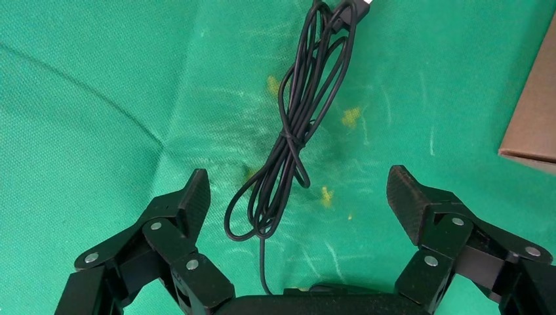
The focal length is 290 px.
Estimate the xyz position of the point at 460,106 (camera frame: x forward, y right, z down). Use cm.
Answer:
(22.1, 14.1, -4.2)

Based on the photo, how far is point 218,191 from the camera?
0.656 ft

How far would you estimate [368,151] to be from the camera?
216mm

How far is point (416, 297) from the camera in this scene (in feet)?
0.227

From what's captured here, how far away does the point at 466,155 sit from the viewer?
0.756 ft

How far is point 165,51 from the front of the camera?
176 millimetres

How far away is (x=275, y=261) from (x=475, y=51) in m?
0.221

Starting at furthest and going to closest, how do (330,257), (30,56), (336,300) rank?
1. (330,257)
2. (30,56)
3. (336,300)

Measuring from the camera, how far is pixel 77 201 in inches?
7.20

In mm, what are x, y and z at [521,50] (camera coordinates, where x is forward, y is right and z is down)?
(220, 188, -86)

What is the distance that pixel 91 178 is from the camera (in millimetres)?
182

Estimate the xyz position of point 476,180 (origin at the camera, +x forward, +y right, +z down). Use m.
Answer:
(0.236, 0.164, 0.017)

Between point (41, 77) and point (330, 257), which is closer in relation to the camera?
point (41, 77)

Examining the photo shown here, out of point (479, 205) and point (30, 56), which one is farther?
point (479, 205)

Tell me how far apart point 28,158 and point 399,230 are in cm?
26.6

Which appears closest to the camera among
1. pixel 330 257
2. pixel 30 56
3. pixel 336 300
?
pixel 336 300

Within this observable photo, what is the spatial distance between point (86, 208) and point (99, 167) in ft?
0.094

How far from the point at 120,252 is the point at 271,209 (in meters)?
0.109

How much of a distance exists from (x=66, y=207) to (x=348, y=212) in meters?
0.195

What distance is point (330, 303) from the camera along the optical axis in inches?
2.64

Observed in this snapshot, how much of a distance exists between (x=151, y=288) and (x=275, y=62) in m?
0.181

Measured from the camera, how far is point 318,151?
0.208 m
